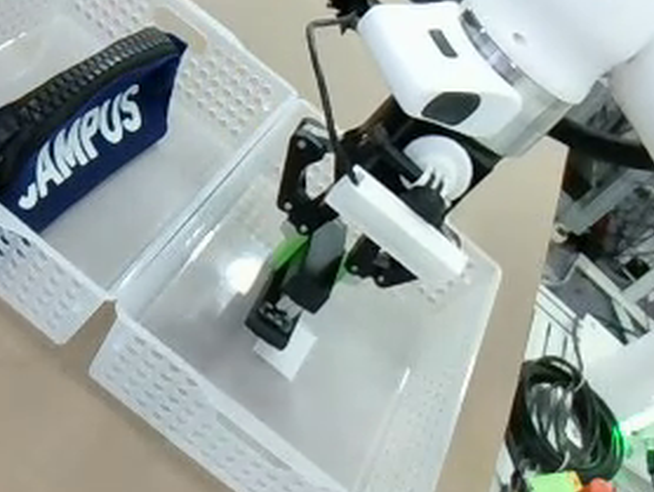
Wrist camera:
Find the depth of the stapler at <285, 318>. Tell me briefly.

Looking through the camera, the stapler at <285, 318> is about 0.559 meters away.

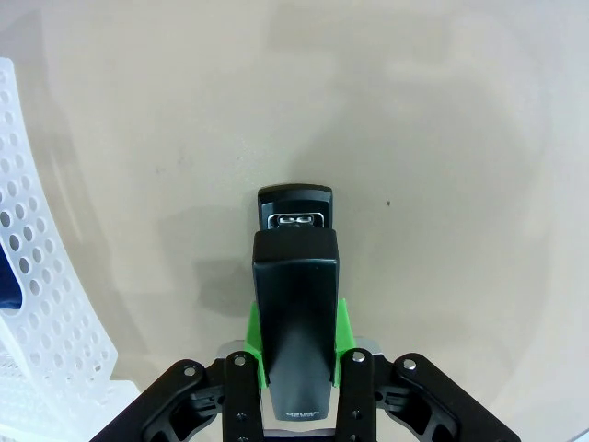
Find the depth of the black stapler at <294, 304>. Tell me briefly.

Looking through the camera, the black stapler at <294, 304> is about 0.101 meters away.

